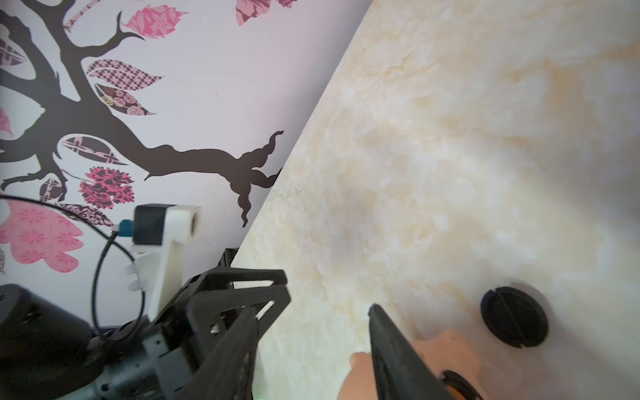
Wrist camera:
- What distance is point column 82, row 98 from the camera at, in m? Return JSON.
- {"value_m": 0.336}
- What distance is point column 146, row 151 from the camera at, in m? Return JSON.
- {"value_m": 0.407}
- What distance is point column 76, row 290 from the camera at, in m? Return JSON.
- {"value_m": 0.477}
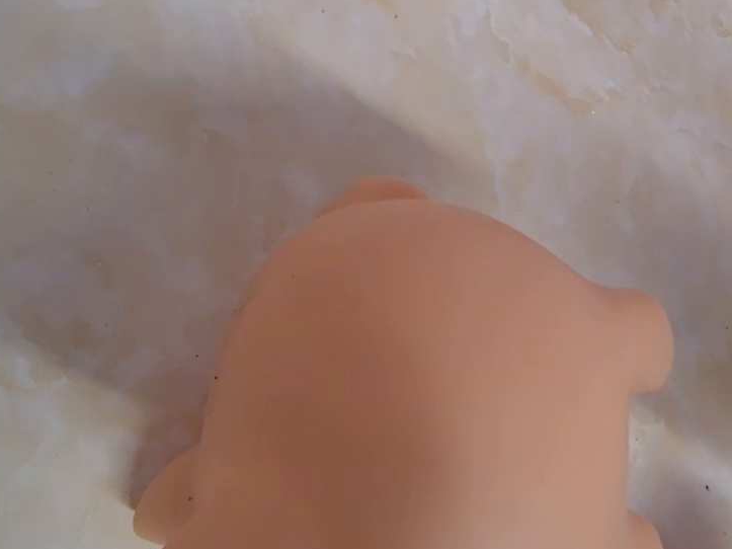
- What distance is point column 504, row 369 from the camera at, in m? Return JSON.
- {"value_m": 0.135}
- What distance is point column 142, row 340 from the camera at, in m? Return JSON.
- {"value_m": 0.194}
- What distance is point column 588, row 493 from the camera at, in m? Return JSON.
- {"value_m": 0.139}
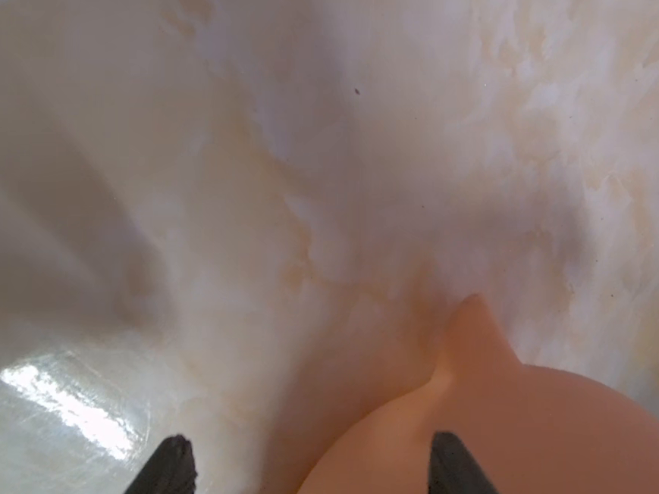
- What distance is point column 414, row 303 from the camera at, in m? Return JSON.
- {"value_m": 0.156}
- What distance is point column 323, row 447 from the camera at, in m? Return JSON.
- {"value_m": 0.159}
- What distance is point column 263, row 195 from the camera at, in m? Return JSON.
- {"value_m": 0.111}
